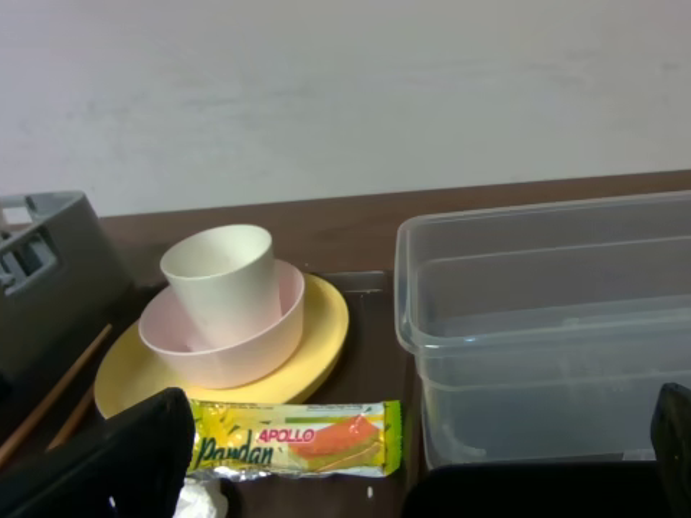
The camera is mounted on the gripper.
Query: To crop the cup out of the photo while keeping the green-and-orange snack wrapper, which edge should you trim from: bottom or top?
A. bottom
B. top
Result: B.
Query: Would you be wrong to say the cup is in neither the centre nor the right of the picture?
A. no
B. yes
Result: A.
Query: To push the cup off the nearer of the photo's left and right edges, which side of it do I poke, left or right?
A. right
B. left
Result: A.
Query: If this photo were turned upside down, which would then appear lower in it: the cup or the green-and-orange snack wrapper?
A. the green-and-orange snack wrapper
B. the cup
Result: B.
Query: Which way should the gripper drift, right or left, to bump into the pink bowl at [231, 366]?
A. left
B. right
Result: A.
